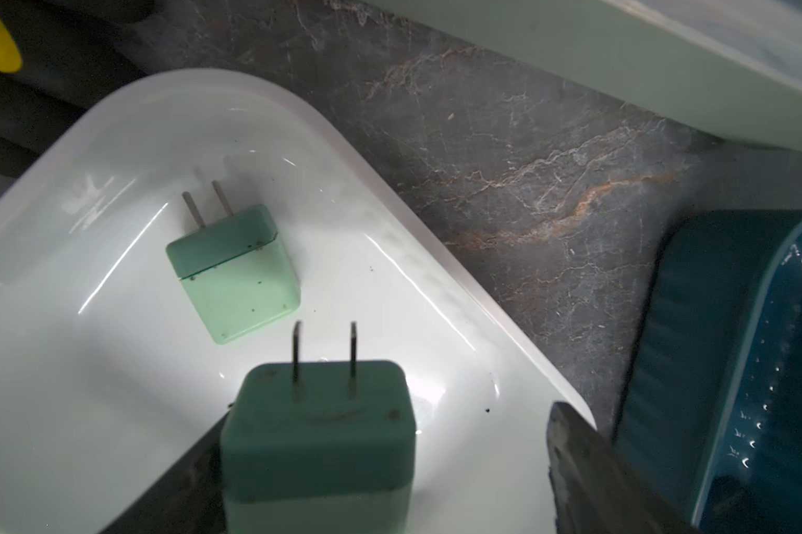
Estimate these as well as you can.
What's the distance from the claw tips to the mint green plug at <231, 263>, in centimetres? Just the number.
9.4
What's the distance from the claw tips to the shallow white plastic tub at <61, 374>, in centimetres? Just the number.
15.3
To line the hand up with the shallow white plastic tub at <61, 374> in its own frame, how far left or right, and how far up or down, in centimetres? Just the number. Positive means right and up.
[-14.3, -2.8]
